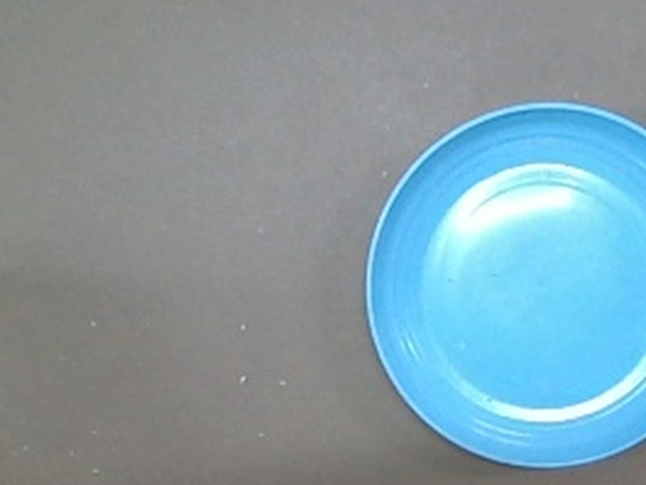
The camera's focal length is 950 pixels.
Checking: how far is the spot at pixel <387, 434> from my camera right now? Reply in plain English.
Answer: The range from the camera to the spot at pixel <387, 434> is 0.540 meters.
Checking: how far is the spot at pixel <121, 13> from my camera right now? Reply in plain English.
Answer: The range from the camera to the spot at pixel <121, 13> is 0.561 meters.
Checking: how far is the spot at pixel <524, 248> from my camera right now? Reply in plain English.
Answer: The range from the camera to the spot at pixel <524, 248> is 0.526 meters.
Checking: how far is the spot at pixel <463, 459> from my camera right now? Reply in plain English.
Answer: The range from the camera to the spot at pixel <463, 459> is 0.535 meters.
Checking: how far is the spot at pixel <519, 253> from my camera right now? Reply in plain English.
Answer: The range from the camera to the spot at pixel <519, 253> is 0.526 meters.
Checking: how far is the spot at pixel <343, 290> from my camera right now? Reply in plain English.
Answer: The range from the camera to the spot at pixel <343, 290> is 0.544 meters.
